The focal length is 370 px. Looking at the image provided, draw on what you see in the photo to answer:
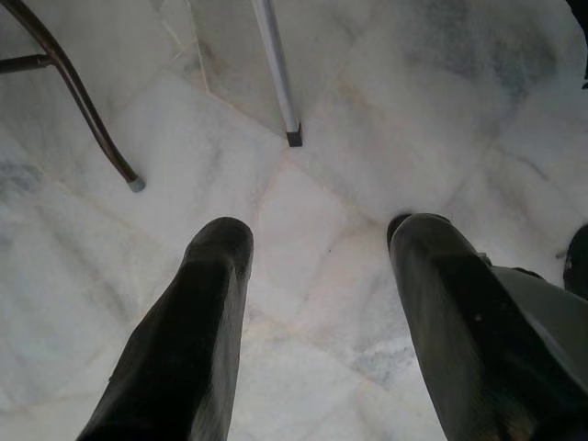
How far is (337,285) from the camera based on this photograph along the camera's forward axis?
0.638 m

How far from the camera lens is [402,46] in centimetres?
57.6

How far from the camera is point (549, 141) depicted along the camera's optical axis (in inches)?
22.31

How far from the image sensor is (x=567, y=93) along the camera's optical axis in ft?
1.822

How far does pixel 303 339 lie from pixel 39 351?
0.566m

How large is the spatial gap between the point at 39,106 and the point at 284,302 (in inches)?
22.82

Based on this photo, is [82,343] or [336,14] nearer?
[336,14]

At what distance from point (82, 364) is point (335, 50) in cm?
77.7

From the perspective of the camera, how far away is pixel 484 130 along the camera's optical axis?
57.7cm

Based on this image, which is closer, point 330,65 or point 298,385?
point 330,65

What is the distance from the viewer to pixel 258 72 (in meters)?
0.609

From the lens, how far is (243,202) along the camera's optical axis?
0.643 metres

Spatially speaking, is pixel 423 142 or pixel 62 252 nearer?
pixel 423 142

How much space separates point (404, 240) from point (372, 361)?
0.609 metres

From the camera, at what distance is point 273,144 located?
0.622 metres

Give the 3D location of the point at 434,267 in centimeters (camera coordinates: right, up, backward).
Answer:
(2.8, -1.0, -7.5)

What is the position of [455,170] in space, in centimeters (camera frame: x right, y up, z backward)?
(25.4, 8.2, -59.0)

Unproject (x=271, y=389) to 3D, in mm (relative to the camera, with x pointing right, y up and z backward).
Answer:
(-48, -313, -682)

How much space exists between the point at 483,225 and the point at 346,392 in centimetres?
37.7

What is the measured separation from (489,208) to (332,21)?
39.2 centimetres

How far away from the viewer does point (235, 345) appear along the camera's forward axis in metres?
0.082
